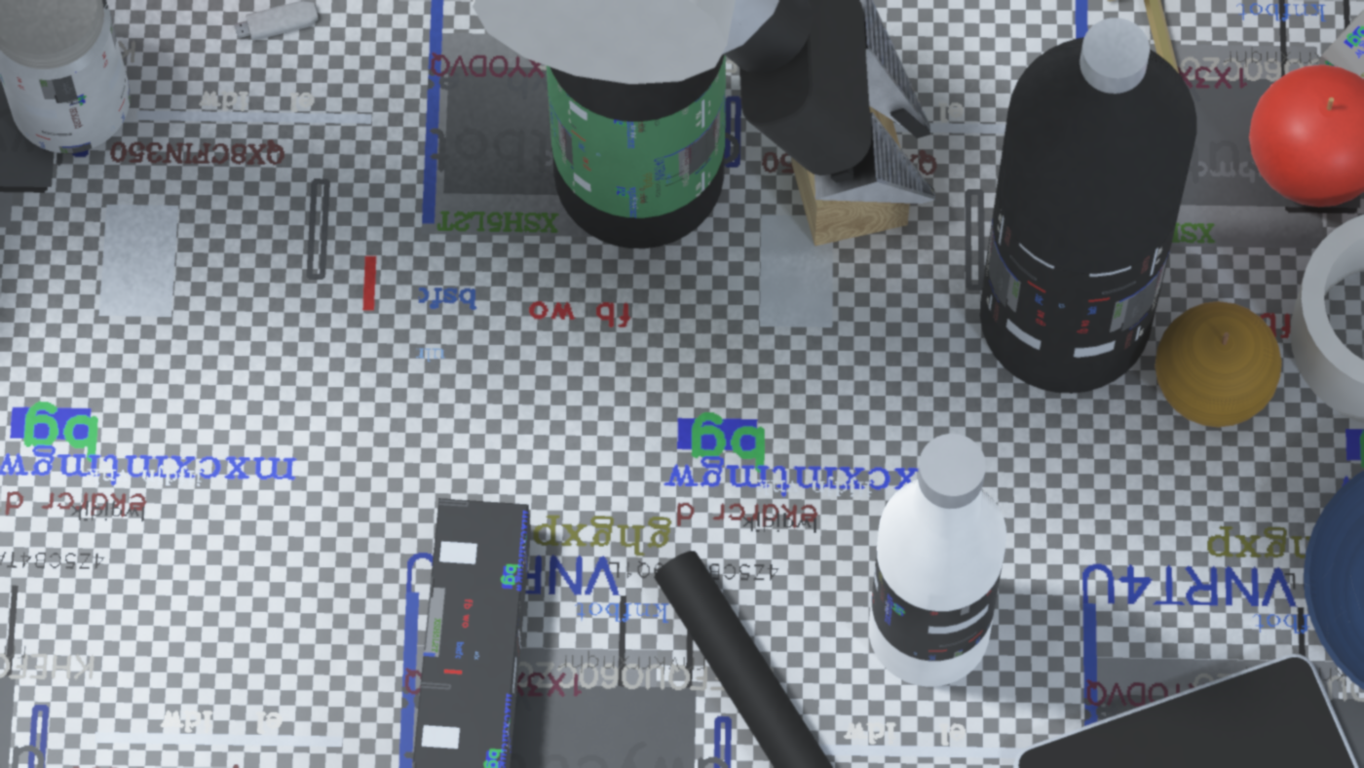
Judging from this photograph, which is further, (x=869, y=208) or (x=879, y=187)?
(x=869, y=208)

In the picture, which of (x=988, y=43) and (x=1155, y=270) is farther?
(x=988, y=43)

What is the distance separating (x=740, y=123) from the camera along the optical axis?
246.0 centimetres

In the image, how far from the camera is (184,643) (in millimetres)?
2357

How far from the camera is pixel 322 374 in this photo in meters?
2.410

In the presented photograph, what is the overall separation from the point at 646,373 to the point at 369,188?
176mm

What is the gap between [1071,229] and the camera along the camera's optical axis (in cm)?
221.6

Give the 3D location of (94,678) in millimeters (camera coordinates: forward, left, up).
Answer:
(2351, 290, -146)

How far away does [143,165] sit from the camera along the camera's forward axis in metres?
2.453

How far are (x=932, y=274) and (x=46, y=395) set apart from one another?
0.454 meters

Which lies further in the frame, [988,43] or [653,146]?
[988,43]

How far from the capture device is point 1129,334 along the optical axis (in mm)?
2355

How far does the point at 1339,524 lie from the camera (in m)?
2.360

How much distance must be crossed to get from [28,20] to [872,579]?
50.2cm

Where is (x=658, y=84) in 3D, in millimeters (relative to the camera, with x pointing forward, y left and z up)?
(2255, 11, 142)

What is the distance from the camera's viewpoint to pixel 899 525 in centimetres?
220.7

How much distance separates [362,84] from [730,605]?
348 millimetres

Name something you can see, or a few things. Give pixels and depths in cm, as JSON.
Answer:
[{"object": "bottle", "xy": [937, 567], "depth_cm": 220.5}]
